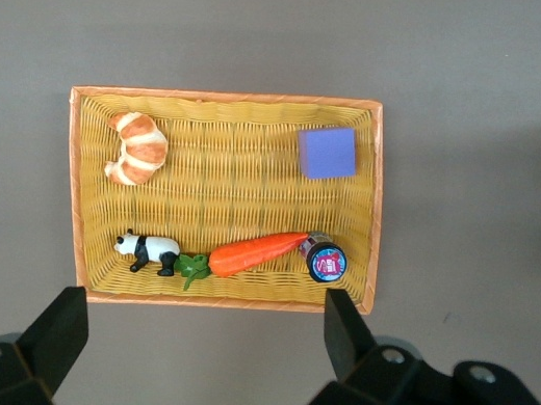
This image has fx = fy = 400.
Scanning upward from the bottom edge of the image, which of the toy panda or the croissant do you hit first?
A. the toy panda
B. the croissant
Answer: A
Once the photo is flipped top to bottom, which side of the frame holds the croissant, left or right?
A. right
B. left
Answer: B
